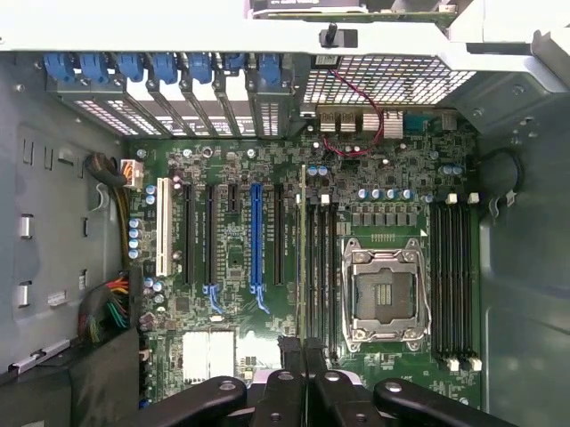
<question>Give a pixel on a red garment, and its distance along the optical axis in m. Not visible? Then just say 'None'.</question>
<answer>None</answer>
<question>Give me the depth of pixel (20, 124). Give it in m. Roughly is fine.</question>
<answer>0.19 m</answer>
